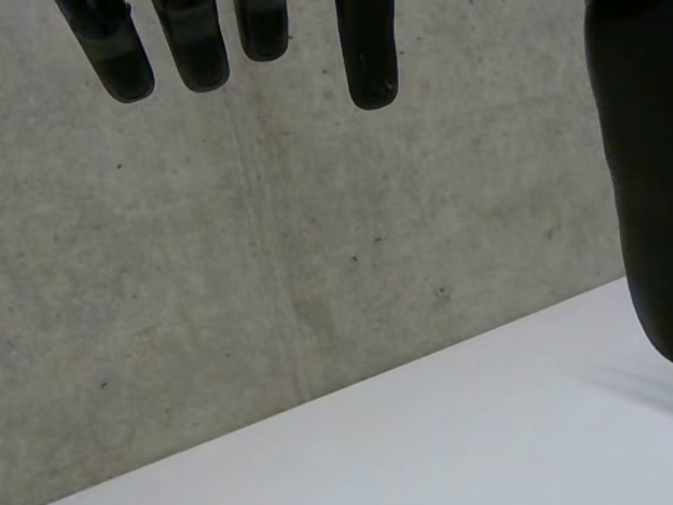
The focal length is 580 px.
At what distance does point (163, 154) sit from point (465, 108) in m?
0.392

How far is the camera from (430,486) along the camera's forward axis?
1.657 ft

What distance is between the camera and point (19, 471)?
0.597 m

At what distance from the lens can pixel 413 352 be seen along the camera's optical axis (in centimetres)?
75.9

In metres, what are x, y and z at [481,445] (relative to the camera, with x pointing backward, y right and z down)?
(-0.546, 0.139, 0.184)

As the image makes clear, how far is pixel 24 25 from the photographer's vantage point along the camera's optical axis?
568 mm

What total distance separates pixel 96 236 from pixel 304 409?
30.1 centimetres

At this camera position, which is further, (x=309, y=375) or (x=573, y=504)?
(x=309, y=375)

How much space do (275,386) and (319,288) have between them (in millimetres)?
126

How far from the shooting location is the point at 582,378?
2.052 ft

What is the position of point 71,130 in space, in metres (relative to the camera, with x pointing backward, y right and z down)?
(-0.590, -0.263, -0.121)

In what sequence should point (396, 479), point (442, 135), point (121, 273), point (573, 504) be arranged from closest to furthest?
1. point (573, 504)
2. point (396, 479)
3. point (121, 273)
4. point (442, 135)

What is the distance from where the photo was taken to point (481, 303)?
79.6cm

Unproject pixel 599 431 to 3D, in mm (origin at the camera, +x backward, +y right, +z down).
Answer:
(-527, 247, 168)

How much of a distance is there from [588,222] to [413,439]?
478 millimetres

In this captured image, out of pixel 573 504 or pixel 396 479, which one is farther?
pixel 396 479

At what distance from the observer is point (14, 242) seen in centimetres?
57.9

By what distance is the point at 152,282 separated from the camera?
0.631 metres

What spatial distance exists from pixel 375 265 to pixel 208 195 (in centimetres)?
22.1

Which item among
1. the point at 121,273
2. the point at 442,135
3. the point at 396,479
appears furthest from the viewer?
the point at 442,135

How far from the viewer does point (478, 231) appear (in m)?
0.785

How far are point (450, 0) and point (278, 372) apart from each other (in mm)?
521
